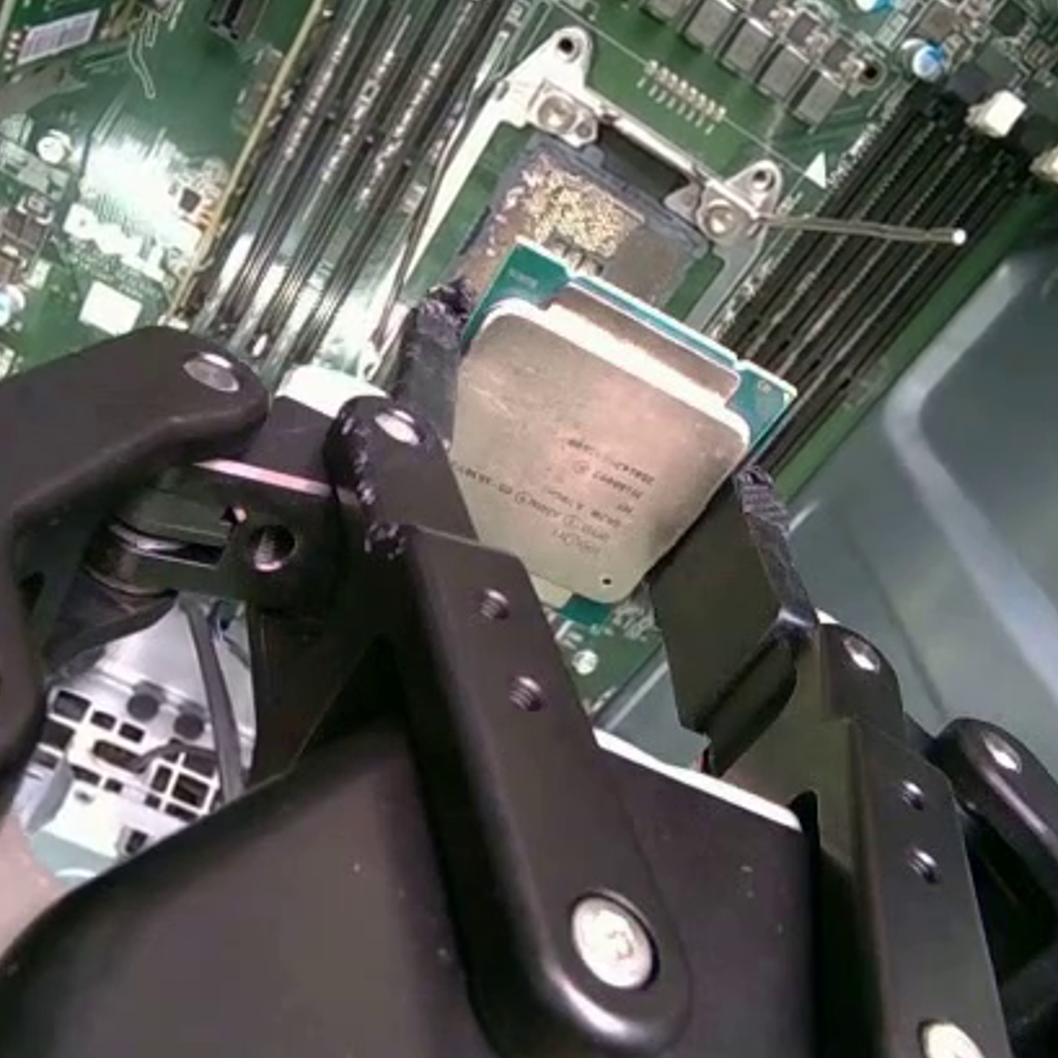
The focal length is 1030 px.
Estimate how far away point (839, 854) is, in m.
0.087
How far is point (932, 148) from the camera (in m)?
0.238
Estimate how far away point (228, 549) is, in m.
0.104
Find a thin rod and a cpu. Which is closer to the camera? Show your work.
Thin rod: at (862, 226), depth ~ 24.6 cm
Cpu: at (609, 402), depth ~ 14.1 cm
Depths: 14.1 < 24.6
Answer: cpu
